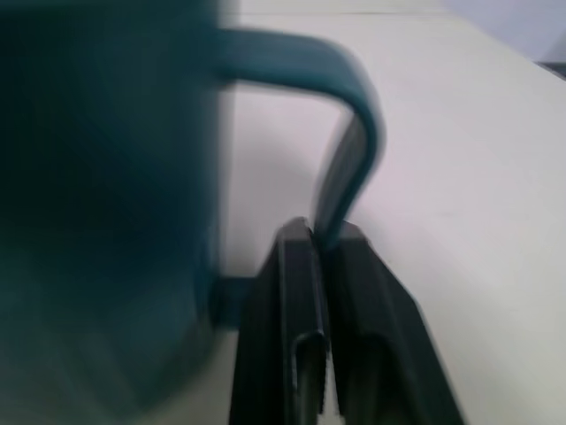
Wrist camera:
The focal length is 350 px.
What's the camera's distance to the spot at pixel <329, 238>?
1) 12.7 centimetres
2) 4.1 centimetres
3) 7.2 centimetres
4) 2.4 centimetres
3
Quick one: depth of the spot at pixel <340, 218>?
1) 3.2 centimetres
2) 15.1 centimetres
3) 7.0 centimetres
4) 1.5 centimetres
3
What's the depth of the spot at pixel <335, 303> in this frame?
1) 16.2 centimetres
2) 6.4 centimetres
3) 10.2 centimetres
4) 25.8 centimetres
2
Distance of the spot at pixel <342, 236> from the lens?
1) 14.6 centimetres
2) 7.2 centimetres
3) 60.6 centimetres
4) 29.7 centimetres
2
Could you estimate how far the spot at pixel <307, 225> is from the camera?
1) 12.8 centimetres
2) 8.1 centimetres
2
Give the 3D distance separating the spot at pixel <329, 238> and the spot at pixel <261, 275>.
1) 3.1 centimetres
2) 1.6 centimetres
2
How far does the spot at pixel <261, 275> lie from the point of view of this shot?
1) 6.9 centimetres
2) 4.1 centimetres
1
